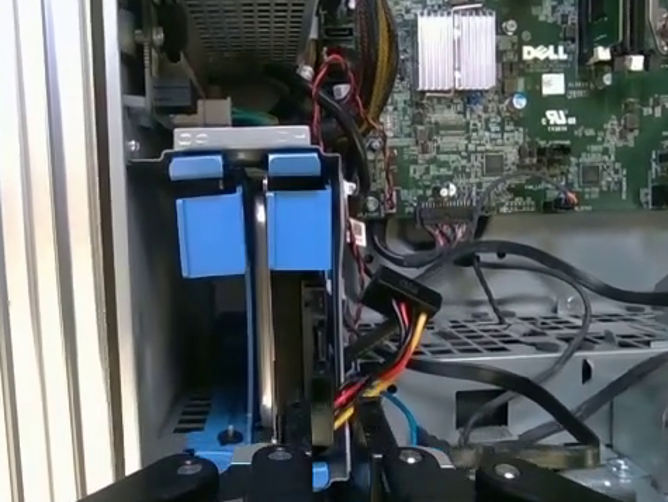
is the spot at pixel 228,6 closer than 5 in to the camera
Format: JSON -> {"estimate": false}
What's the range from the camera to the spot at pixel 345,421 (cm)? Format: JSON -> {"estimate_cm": 18.7}
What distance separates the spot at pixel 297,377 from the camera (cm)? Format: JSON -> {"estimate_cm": 19.0}
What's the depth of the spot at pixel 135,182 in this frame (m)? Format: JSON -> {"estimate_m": 0.173}
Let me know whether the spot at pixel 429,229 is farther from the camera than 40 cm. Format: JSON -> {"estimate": false}
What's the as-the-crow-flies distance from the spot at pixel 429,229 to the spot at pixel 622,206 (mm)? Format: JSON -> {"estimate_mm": 120}
